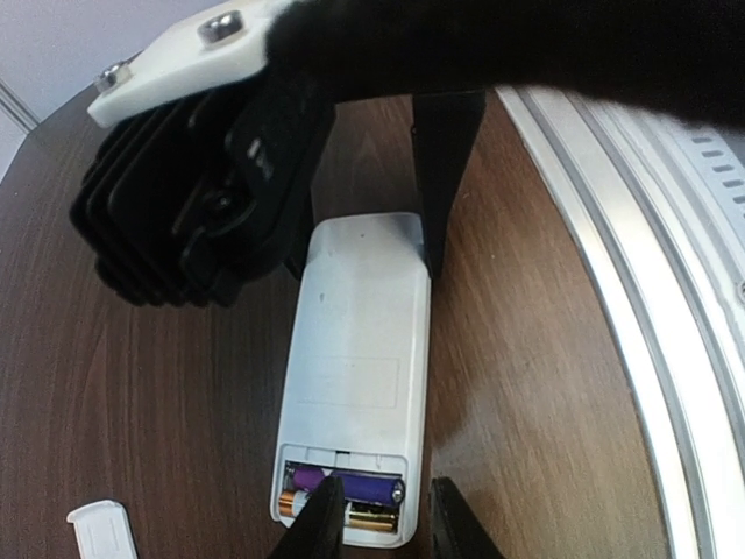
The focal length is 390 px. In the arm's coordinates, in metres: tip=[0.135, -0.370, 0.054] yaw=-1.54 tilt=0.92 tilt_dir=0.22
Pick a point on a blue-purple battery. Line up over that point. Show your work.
Blue-purple battery: at (387, 492)
Spot straight below the gripper: (409, 490)
Offset right in the image: about -0.007 m
Offset up in the image: about -0.001 m
Image right, in the arm's axes = (cos(yaw), sin(yaw)) = (cos(-1.54), sin(-1.54)) = (0.031, -1.000)
Image up, in the arm's axes = (-sin(yaw), cos(yaw)) = (1.000, 0.031)
Move = offset right * image right + offset up * image up = -0.007 * (0.031, -1.000) + (-0.001) * (1.000, 0.031) = (-0.001, 0.007) m
Target = tip + move = (0.135, -0.370) + (-0.001, 0.007) = (0.134, -0.363) m
Distance to move = sqrt((-0.001)^2 + 0.007^2) = 0.007 m
Lined up to begin with (within 0.02 m)? 0.007 < 0.02, so yes
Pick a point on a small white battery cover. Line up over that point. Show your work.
Small white battery cover: at (101, 523)
Spot straight below the gripper: (409, 490)
Offset right in the image: about -0.166 m
Offset up in the image: about -0.040 m
Image right, in the arm's axes = (cos(yaw), sin(yaw)) = (cos(-1.54), sin(-1.54)) = (0.031, -1.000)
Image up, in the arm's axes = (-sin(yaw), cos(yaw)) = (1.000, 0.031)
Move = offset right * image right + offset up * image up = -0.166 * (0.031, -1.000) + (-0.040) * (1.000, 0.031) = (-0.045, 0.165) m
Target = tip + move = (0.135, -0.370) + (-0.045, 0.165) = (0.090, -0.205) m
Distance to move = sqrt((-0.045)^2 + 0.165^2) = 0.171 m
Lined up to begin with (within 0.02 m)? 0.171 >= 0.02, so no
